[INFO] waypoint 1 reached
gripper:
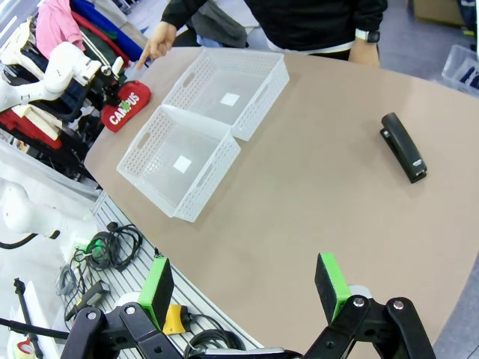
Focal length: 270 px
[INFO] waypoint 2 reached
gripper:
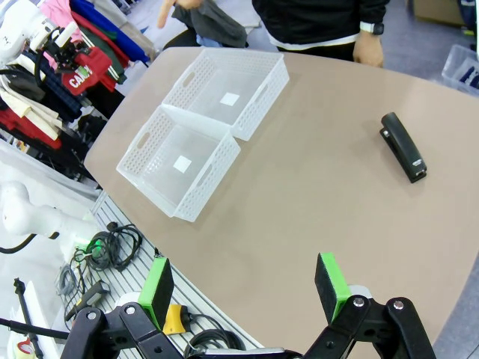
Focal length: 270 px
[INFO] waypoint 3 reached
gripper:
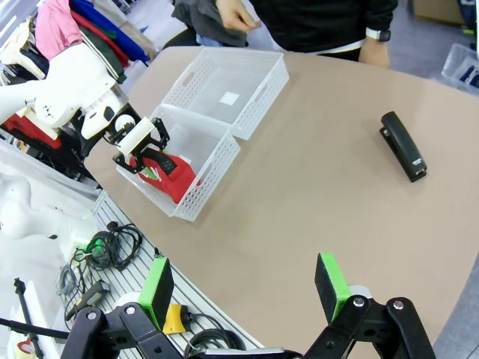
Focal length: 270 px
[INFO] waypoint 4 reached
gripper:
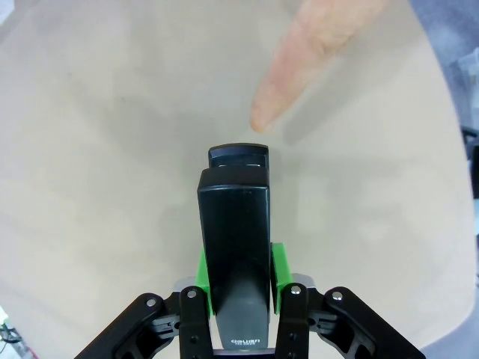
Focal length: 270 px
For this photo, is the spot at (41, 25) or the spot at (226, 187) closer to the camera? the spot at (226, 187)
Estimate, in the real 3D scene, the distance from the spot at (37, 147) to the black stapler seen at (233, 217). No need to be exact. 21 centimeters
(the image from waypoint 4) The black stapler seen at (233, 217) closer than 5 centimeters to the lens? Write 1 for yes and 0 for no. 0
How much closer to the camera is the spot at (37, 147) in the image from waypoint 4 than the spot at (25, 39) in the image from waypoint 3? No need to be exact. 99 centimeters
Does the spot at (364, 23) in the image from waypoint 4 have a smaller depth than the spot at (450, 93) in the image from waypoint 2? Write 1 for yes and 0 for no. 1
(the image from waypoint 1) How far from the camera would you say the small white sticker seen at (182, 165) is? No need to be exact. 66 centimeters
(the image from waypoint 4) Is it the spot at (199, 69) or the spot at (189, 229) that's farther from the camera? the spot at (189, 229)
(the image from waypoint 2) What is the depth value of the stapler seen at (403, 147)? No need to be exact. 38 centimeters
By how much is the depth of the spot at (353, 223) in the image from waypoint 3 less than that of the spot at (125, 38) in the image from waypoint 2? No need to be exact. 128 centimeters
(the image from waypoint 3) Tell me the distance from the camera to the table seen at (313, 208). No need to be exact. 46 centimeters
